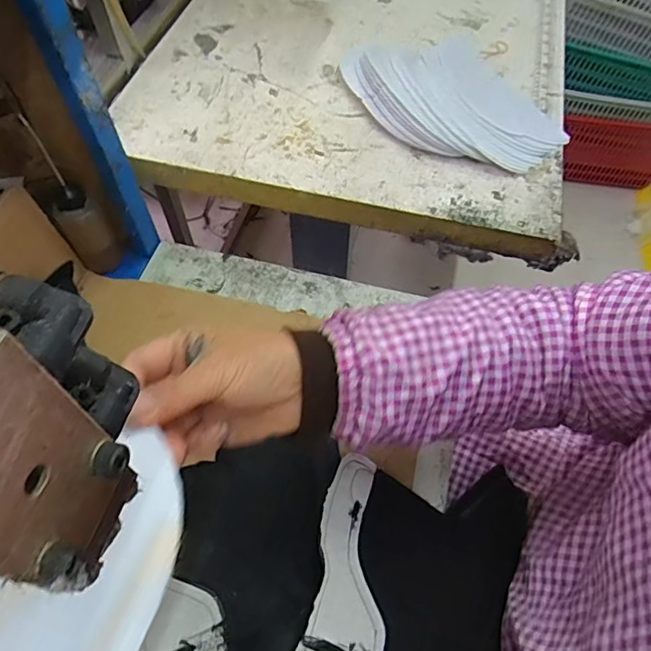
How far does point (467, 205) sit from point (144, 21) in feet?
1.90

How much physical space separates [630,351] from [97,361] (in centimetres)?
29.1

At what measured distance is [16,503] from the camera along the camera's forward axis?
0.10 m

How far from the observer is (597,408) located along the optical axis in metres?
0.35

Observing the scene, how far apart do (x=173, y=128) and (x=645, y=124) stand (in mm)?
1268

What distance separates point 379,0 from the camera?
2.538 ft

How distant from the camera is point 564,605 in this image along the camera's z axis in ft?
1.14

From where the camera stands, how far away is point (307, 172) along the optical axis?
556 millimetres

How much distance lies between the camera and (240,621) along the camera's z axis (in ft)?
1.18

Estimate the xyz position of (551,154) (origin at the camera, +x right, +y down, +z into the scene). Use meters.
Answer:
(0.253, -0.191, 0.572)

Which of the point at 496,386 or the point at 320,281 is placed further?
the point at 320,281

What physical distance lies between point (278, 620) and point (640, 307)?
318mm

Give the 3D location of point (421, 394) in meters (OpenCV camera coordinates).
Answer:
(0.058, 0.042, 0.309)

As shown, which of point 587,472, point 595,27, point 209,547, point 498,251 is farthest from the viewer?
point 595,27

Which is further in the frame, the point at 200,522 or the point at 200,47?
the point at 200,47

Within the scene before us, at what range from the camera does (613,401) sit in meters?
0.33

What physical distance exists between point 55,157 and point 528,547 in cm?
55.9

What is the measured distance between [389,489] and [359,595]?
0.269ft

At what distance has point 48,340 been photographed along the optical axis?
0.374 ft

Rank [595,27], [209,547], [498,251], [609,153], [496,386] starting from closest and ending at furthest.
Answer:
[496,386], [209,547], [498,251], [595,27], [609,153]

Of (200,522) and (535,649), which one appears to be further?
(200,522)

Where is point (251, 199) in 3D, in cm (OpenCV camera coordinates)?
(-8.4, -14.3, 57.4)

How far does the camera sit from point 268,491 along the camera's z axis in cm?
41.3
